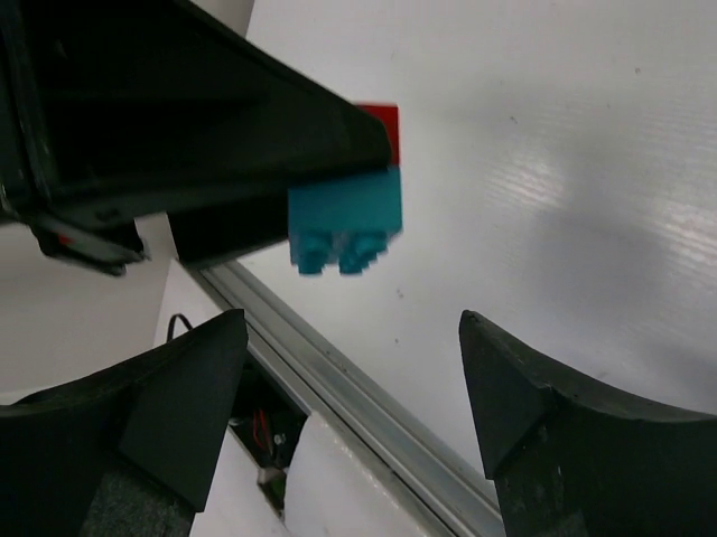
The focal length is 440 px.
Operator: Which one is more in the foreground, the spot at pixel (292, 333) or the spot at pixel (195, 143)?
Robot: The spot at pixel (195, 143)
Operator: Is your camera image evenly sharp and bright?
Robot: No, it's rather dim and slightly soft, with faint glare on the pale surface.
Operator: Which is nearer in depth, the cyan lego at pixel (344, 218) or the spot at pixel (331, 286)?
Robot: The cyan lego at pixel (344, 218)
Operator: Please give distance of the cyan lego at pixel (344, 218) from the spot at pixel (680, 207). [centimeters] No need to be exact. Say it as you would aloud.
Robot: Twenty-one centimetres
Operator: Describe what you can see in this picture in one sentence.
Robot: A dark gripper holds a teal toy brick, with a bit of red behind it, above a shiny white surface, with a metal rail running along the surface's edge and two dark fingers at the bottom of the view.
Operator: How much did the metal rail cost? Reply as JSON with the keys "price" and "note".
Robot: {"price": null, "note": "I can't tell what the rail cost from a photo."}
